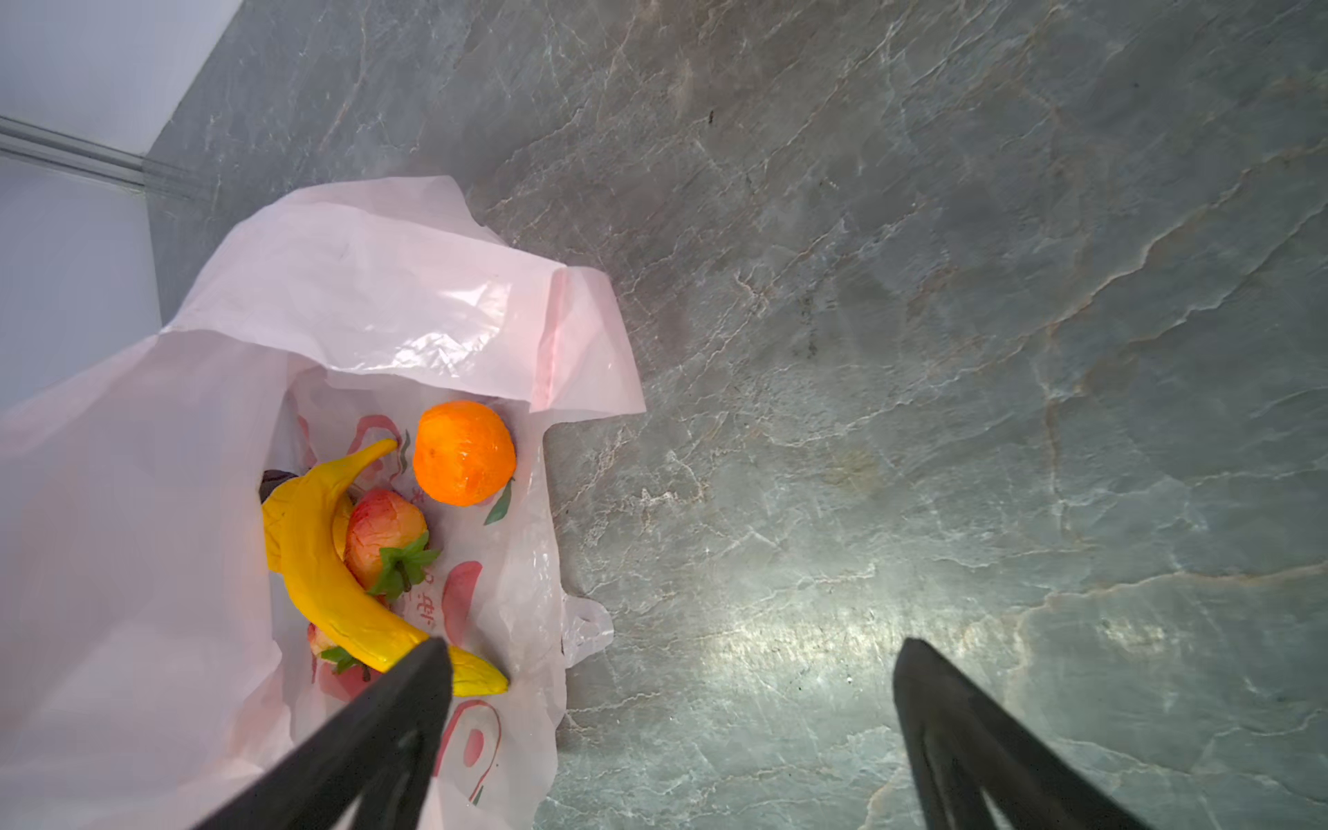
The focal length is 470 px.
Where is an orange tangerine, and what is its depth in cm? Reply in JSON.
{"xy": [464, 452], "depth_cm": 26.3}
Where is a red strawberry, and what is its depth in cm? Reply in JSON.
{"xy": [381, 528], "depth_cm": 29.9}
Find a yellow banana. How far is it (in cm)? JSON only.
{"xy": [324, 560], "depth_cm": 28.3}
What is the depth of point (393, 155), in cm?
34.0
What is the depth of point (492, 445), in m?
0.271
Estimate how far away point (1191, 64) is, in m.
0.146
